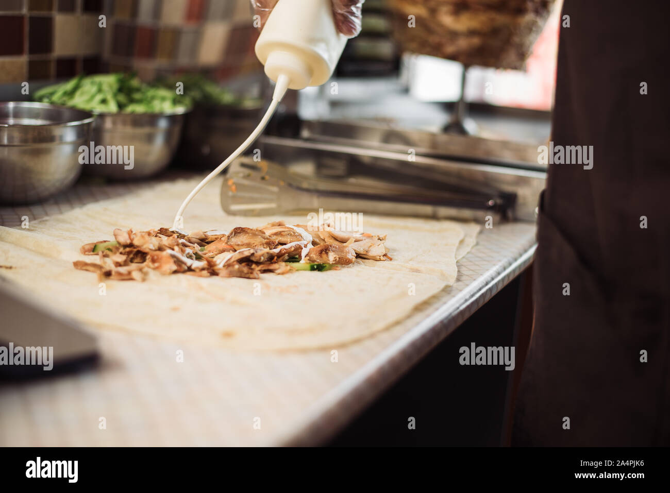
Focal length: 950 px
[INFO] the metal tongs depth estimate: 89 cm.
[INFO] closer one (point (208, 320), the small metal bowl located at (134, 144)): Point (208, 320).
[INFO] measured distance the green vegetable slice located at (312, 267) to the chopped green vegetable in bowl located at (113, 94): 33 cm.
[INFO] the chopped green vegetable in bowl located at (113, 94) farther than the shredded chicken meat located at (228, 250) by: 19 cm.
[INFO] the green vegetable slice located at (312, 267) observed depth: 74 cm.
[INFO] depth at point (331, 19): 76 cm.
